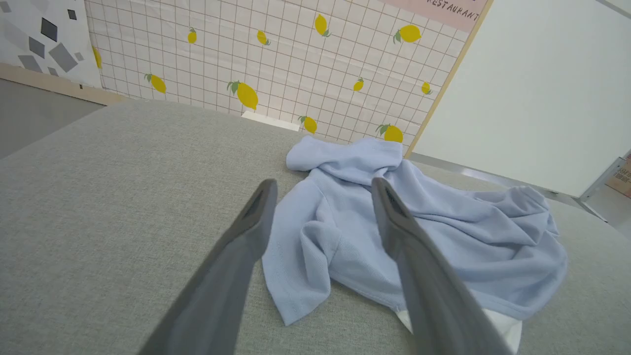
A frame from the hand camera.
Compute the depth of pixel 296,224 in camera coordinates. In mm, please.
Close to 232 mm.
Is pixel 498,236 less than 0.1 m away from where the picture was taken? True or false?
false
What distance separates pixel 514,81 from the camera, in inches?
Maybe 38.5 in.
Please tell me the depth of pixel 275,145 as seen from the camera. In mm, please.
It's roughly 372 mm from the lens.
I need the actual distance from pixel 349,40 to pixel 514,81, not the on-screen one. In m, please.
~0.747 m
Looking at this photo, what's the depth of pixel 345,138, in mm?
The depth is 973 mm.
